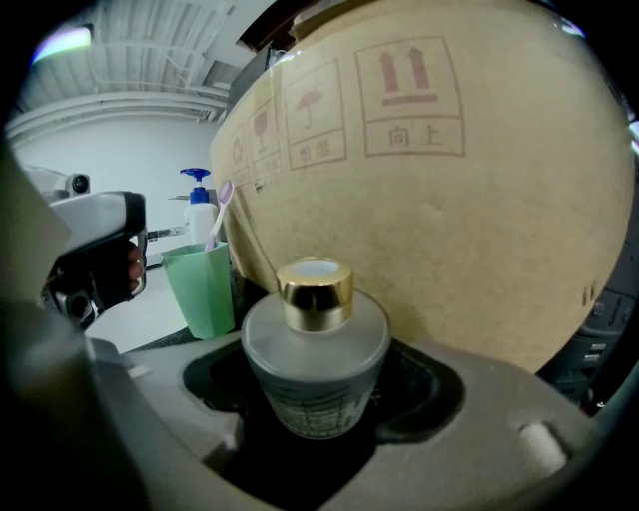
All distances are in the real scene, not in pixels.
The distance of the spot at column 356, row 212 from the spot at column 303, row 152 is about 5.9 centimeters.
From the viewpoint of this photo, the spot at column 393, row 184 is 7.0 centimeters away.
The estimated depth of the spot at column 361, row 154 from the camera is 7.3 centimeters.
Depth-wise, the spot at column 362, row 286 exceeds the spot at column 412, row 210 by 3.8 centimeters.
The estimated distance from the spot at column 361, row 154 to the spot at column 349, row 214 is 3.6 centimeters.
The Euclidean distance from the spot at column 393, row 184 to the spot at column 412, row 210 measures 1.7 centimeters.
